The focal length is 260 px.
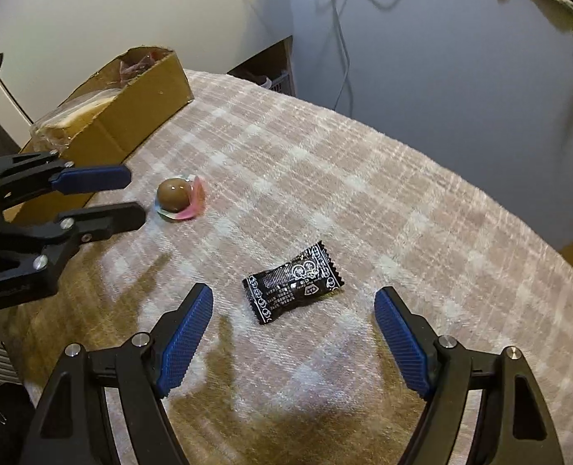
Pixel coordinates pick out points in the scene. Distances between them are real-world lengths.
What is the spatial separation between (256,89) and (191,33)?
31.4 centimetres

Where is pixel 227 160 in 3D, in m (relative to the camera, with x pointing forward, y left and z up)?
(0.191, 0.046, 0.056)

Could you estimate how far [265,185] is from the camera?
0.176m

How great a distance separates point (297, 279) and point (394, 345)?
0.207 ft

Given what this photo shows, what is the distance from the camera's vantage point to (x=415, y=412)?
0.101 metres

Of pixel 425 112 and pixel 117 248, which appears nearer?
pixel 117 248

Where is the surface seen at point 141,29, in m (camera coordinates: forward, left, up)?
(0.282, 0.253, 0.345)

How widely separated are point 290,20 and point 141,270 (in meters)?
0.689

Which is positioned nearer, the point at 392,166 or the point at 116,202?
the point at 392,166

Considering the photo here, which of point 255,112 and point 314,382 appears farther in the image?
point 255,112

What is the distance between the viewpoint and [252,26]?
450mm

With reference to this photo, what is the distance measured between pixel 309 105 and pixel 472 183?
0.564 m

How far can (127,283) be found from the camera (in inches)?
6.22

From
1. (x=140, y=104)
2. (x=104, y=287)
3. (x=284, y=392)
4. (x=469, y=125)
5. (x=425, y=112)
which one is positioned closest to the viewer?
(x=284, y=392)

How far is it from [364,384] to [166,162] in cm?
22.1

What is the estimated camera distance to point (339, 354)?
0.406 feet

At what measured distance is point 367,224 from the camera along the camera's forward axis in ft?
0.500

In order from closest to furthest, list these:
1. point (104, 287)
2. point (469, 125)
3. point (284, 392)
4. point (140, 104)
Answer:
1. point (284, 392)
2. point (104, 287)
3. point (140, 104)
4. point (469, 125)

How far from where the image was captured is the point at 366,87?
55.6cm

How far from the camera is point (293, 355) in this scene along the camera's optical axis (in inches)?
5.01

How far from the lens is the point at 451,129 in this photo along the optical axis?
0.475 metres

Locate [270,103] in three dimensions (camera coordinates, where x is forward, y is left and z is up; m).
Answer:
(0.214, 0.016, 0.118)

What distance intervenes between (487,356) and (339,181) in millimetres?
138
